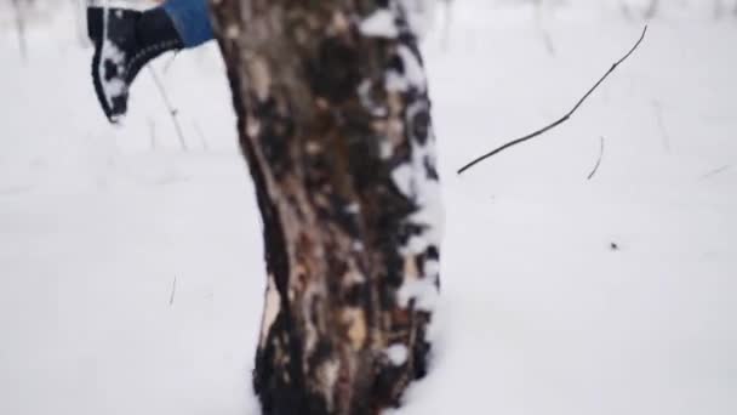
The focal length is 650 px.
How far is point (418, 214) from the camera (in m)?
0.896
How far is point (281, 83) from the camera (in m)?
0.815
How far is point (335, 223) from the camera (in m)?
0.871
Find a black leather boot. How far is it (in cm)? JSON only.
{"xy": [125, 51], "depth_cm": 168.4}
